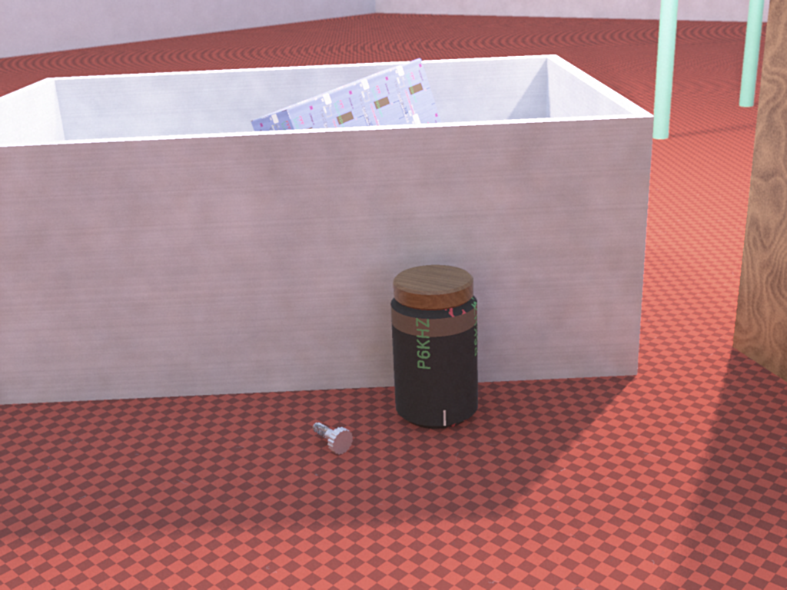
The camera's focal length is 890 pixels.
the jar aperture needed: 0.063 m
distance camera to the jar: 0.657 m
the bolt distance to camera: 0.652 m
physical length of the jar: 0.125 m
